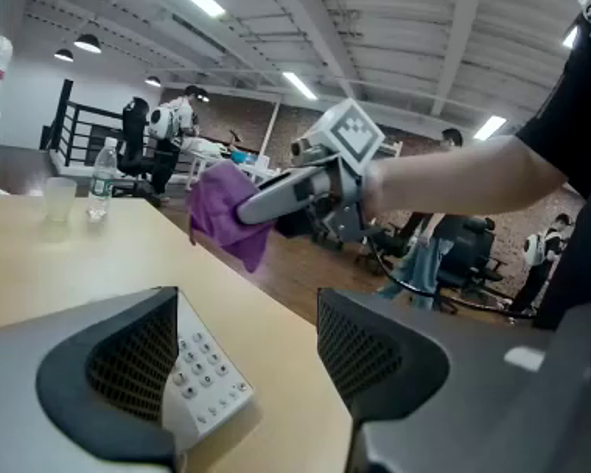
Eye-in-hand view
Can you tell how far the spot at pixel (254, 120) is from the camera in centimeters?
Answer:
480cm.
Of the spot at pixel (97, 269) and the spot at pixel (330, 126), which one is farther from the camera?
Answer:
The spot at pixel (97, 269).
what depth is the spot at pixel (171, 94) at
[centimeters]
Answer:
427cm.
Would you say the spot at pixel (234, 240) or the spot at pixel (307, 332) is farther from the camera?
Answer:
The spot at pixel (307, 332).
